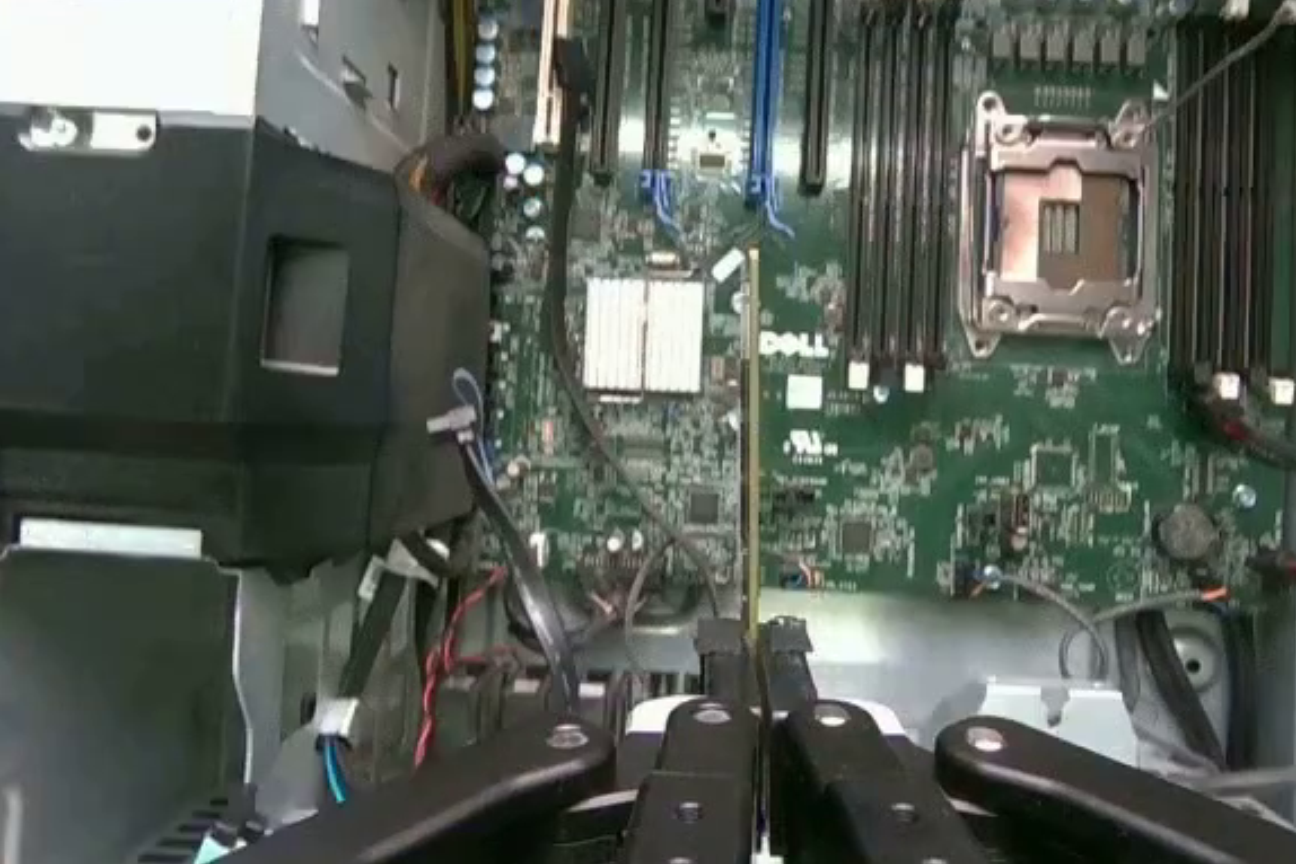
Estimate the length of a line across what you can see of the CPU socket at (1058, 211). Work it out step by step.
True size ≈ 8.3 cm
Edges: (1058, 118), (1058, 334)
Size in the image = 334 - 118 = 216 px
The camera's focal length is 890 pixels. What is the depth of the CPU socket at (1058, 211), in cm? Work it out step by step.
Distance from the camera = focal length * true size / size in the image = 890 * 8.3 / 216 = 34.2 cm
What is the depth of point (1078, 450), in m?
0.336
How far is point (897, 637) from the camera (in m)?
0.343
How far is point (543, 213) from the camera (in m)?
0.343
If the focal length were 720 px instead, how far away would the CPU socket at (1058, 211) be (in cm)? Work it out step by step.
Distance from the camera = focal length * true size / size in the image = 720 * 8.3 / 216 = 27.7 cm
